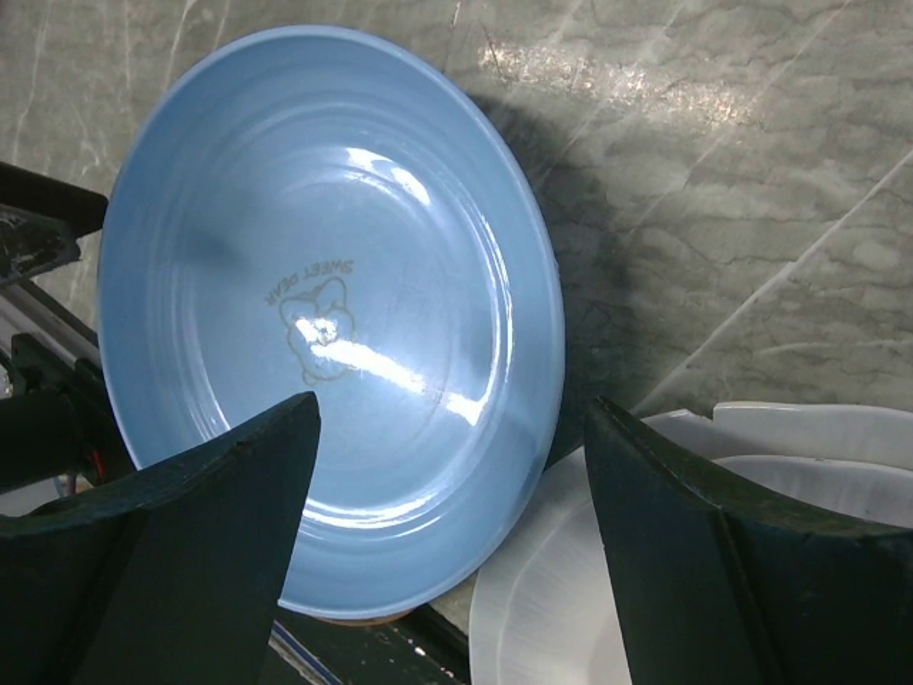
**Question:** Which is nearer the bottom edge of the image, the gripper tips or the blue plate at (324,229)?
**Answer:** the gripper tips

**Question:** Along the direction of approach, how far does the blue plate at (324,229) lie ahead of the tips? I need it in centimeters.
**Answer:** 8.1 cm

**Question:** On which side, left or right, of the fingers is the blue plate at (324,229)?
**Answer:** left

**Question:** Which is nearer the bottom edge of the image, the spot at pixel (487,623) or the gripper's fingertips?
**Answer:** the spot at pixel (487,623)

